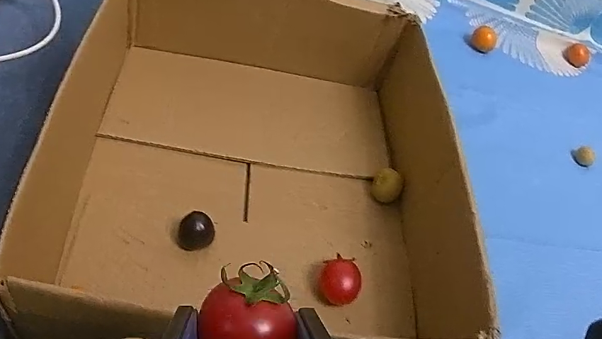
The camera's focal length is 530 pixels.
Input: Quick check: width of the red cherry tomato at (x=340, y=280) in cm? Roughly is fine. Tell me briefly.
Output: Something like 3 centimetres.
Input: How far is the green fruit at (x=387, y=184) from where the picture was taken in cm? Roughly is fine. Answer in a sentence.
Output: I'd say 44 centimetres.
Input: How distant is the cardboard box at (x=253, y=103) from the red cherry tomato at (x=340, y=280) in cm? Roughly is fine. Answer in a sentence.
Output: I get 21 centimetres.
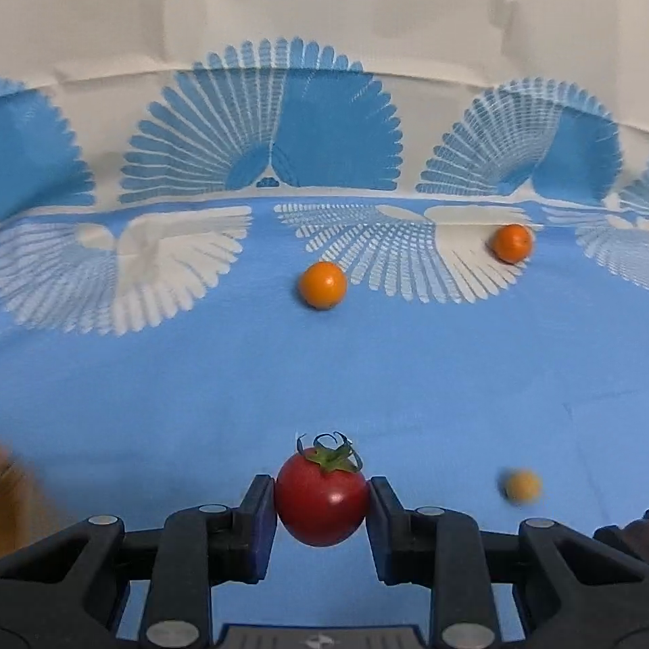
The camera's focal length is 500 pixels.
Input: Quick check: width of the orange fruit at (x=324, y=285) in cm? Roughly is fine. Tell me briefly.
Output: Something like 4 centimetres.
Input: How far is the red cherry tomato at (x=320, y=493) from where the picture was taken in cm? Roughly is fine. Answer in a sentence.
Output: I'd say 13 centimetres.
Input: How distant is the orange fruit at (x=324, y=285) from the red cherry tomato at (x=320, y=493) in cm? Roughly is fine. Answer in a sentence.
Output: I get 28 centimetres.
